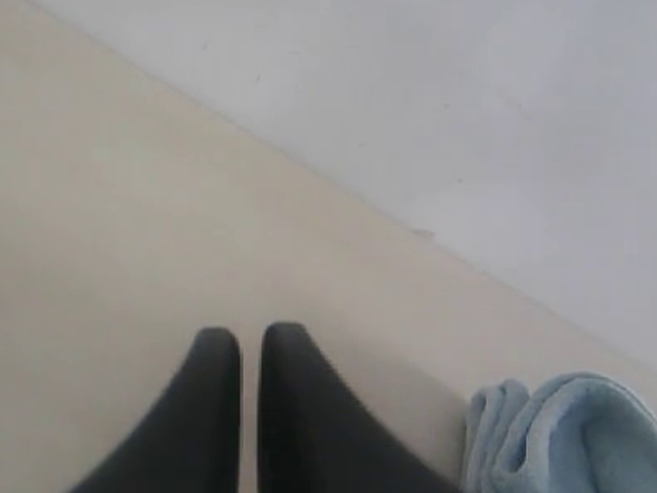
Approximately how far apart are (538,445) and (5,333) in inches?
9.95

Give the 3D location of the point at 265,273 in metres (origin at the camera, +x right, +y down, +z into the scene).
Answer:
(-0.040, 0.017, 0.520)

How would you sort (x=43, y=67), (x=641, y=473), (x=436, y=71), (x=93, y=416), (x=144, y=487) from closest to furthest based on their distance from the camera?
(x=144, y=487) → (x=93, y=416) → (x=641, y=473) → (x=43, y=67) → (x=436, y=71)

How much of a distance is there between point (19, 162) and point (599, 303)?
1.751 ft

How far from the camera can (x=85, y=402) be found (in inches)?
13.91

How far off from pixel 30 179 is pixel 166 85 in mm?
219

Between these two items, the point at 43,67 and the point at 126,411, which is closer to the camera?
the point at 126,411

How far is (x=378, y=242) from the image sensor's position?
66.5 cm

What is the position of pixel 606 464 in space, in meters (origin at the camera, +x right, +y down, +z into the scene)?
(0.143, 0.112, 0.450)

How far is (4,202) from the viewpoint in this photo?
16.03 inches

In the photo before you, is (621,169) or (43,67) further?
(621,169)

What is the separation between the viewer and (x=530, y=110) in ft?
2.138

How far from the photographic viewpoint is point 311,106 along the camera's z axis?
0.648 m

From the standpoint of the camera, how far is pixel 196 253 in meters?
0.485

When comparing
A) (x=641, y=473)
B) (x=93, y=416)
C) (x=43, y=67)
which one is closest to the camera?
(x=93, y=416)

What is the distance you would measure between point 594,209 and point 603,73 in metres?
0.122

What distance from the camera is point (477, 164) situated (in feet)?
2.230

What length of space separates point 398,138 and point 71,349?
14.55 inches

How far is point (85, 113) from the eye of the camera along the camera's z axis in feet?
1.714

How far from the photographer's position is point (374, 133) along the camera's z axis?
0.662 metres

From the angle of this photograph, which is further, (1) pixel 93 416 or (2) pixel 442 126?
(2) pixel 442 126

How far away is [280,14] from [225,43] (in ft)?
0.158

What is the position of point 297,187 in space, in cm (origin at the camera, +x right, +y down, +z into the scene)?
(-2.5, -4.7, 64.5)
